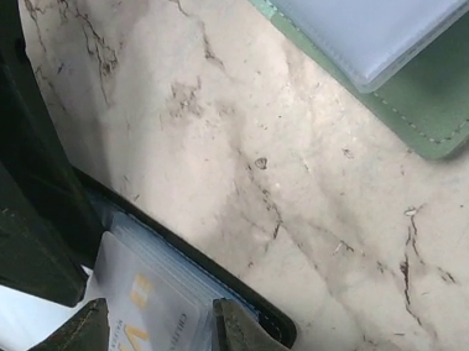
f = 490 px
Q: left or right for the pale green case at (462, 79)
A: Right.
